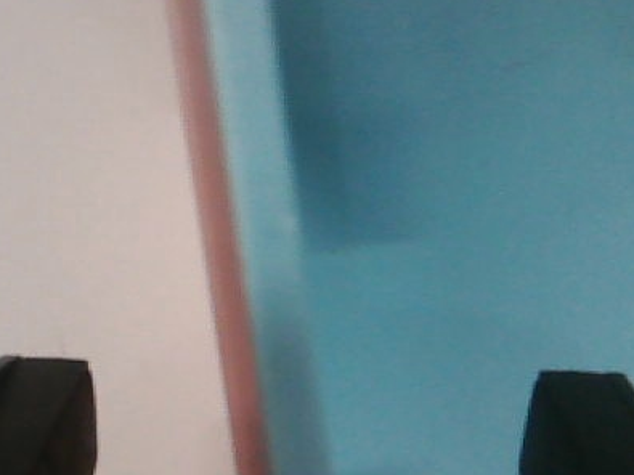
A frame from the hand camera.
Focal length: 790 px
Which of point (621, 456) and point (520, 47) is at the greater distance from the camera?
point (520, 47)

distance from camera to point (419, 408)?
21.9 centimetres

How long would a straight line from point (333, 270) to point (471, 273) be?
3.7 centimetres

What distance is point (530, 299) from the camera at?
20.9 centimetres

Measure how far point (475, 167) and point (419, 408) are from each other.
6.8 centimetres

What's the spatial distance between point (530, 299) and point (621, 456)?
11.6 centimetres

Say the depth of point (333, 270).
22.0 centimetres

